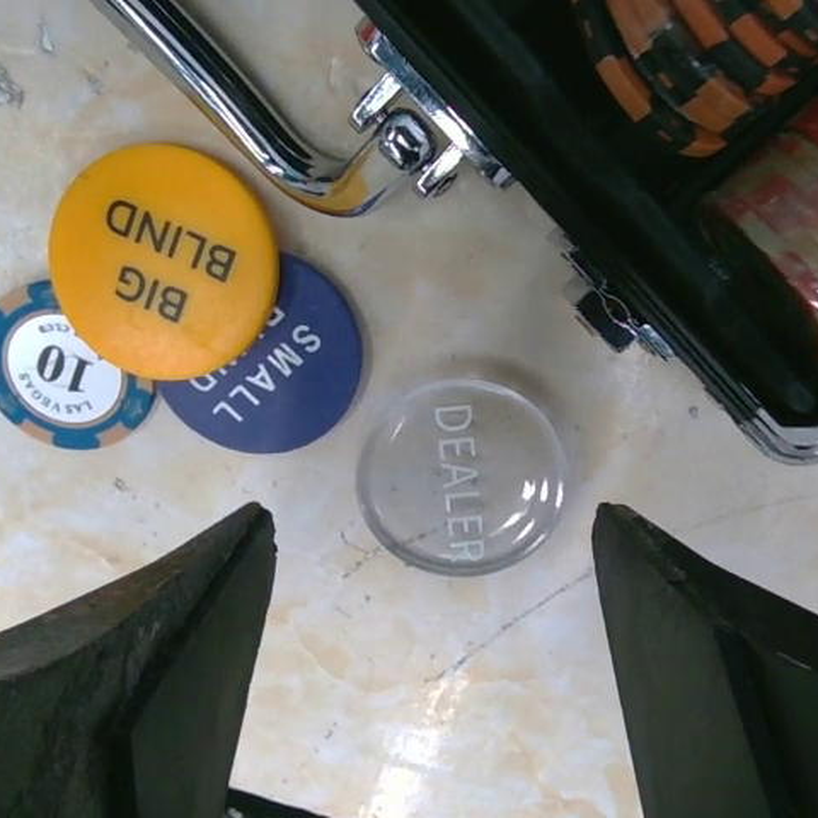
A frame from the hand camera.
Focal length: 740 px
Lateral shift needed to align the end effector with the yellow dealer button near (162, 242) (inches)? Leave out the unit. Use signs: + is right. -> -2.2
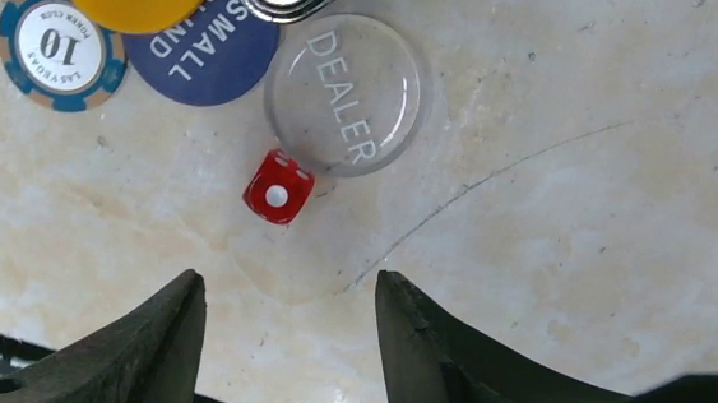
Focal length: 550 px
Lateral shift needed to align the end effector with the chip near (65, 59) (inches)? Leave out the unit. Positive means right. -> -2.8
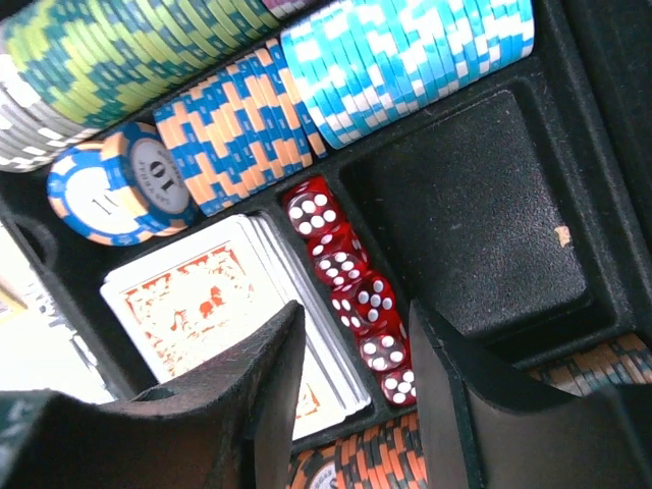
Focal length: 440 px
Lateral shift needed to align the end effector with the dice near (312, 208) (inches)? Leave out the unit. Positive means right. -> -0.6
